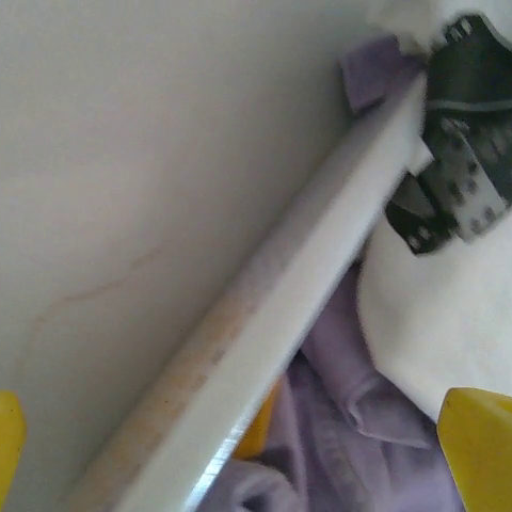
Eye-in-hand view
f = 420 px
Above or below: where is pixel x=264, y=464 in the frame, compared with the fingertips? Below
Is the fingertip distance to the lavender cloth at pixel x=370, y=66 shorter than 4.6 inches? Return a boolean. False
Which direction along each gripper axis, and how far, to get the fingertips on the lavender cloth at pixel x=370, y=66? Right: 3.5 inches, up: 2.6 inches and forward: 8.5 inches
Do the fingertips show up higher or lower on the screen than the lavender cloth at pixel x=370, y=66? Lower
